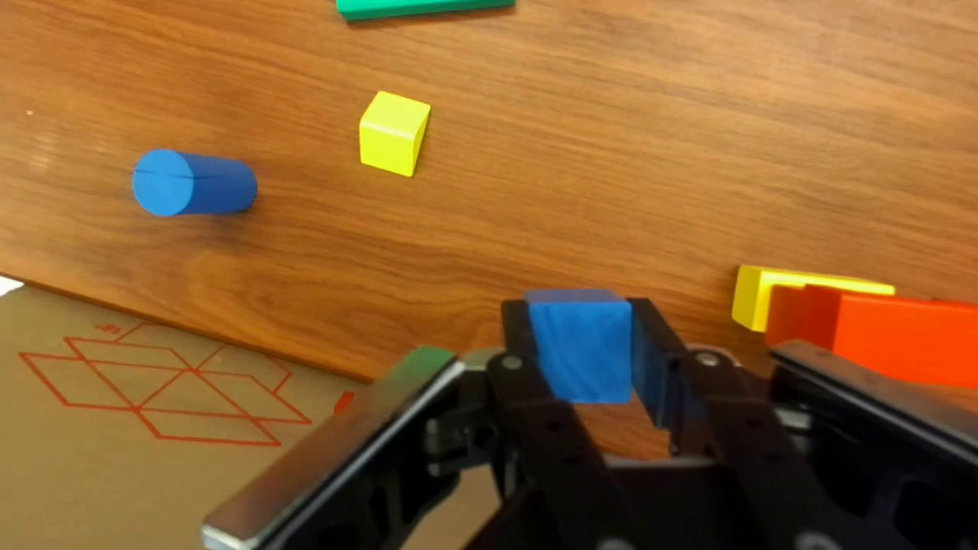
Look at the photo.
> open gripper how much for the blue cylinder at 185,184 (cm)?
About 2.7 cm
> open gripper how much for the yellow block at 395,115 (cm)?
About 3.2 cm
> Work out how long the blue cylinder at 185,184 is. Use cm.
About 6.1 cm
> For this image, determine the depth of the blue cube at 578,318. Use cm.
About 16.4 cm
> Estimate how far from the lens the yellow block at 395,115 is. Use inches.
About 11.3 in
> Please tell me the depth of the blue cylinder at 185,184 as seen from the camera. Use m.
About 0.251 m
